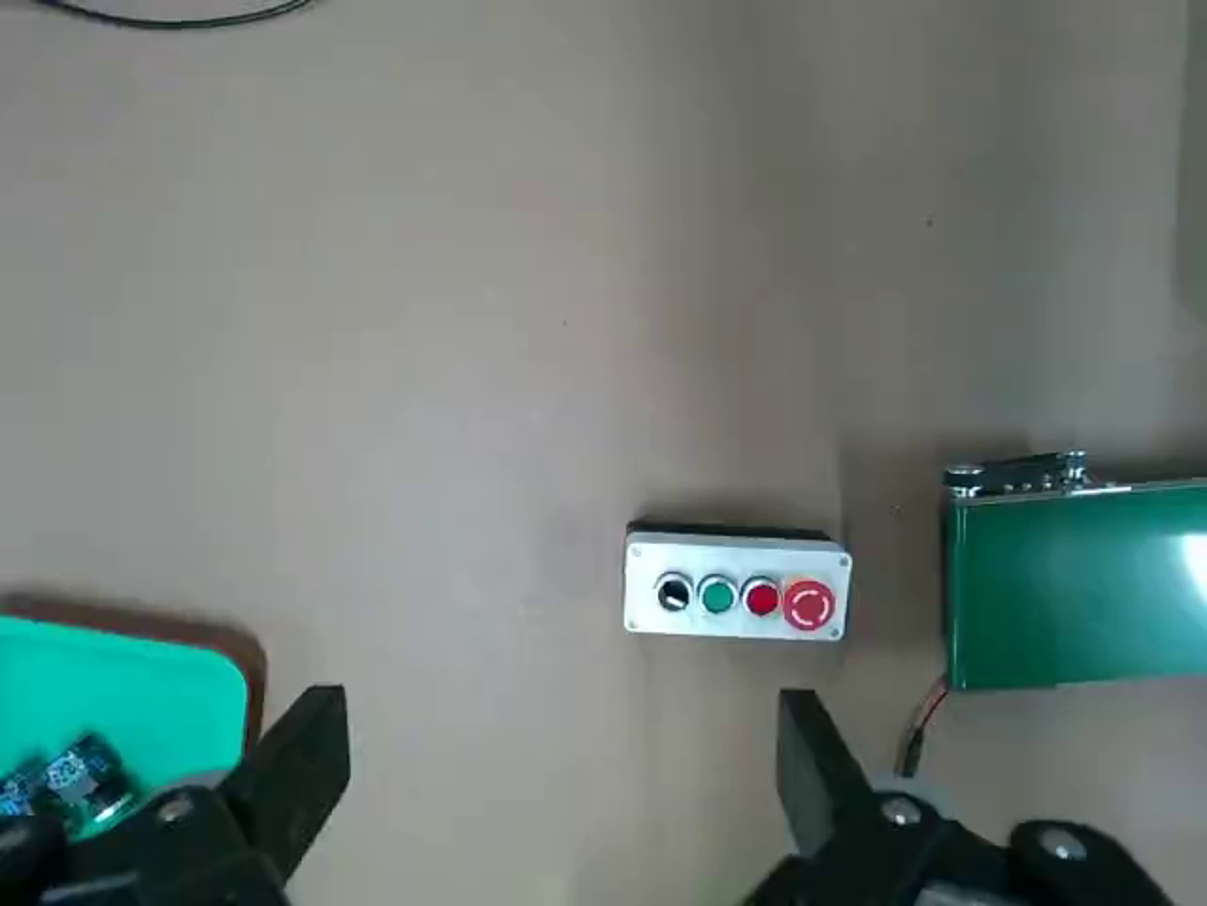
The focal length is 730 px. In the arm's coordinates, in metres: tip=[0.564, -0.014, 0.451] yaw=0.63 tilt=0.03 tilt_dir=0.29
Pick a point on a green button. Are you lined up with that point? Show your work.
Green button: pixel (719, 595)
Spot straight below the gripper: (590, 449)
Offset right in the picture: about 0.096 m
Offset up in the picture: about -0.101 m
Picture right, in the arm's axes = (cos(yaw), sin(yaw)) = (cos(0.63), sin(0.63)) = (0.808, 0.589)
Picture up, in the arm's axes = (-sin(yaw), cos(yaw)) = (-0.589, 0.808)
Move = offset right * picture right + offset up * picture up = 0.096 * (0.808, 0.589) + (-0.101) * (-0.589, 0.808) = (0.137, -0.025) m
Target = tip + move = (0.564, -0.014) + (0.137, -0.025) = (0.701, -0.039) m
Length of the move = sqrt(0.137^2 + (-0.025)^2) = 0.139 m
Lined up (within 0.02 m)? 0.139 >= 0.02, so no
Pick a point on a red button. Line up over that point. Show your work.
Red button: pixel (811, 608)
Spot straight below the gripper: (590, 449)
Offset right in the picture: about 0.163 m
Offset up in the picture: about -0.108 m
Picture right, in the arm's axes = (cos(yaw), sin(yaw)) = (cos(0.63), sin(0.63)) = (0.808, 0.589)
Picture up, in the arm's axes = (-sin(yaw), cos(yaw)) = (-0.589, 0.808)
Move = offset right * picture right + offset up * picture up = 0.163 * (0.808, 0.589) + (-0.108) * (-0.589, 0.808) = (0.195, 0.009) m
Target = tip + move = (0.564, -0.014) + (0.195, 0.009) = (0.759, -0.005) m
Length of the move = sqrt(0.195^2 + 0.009^2) = 0.195 m
Lined up before moving (within 0.02 m)? 0.195 >= 0.02, so no
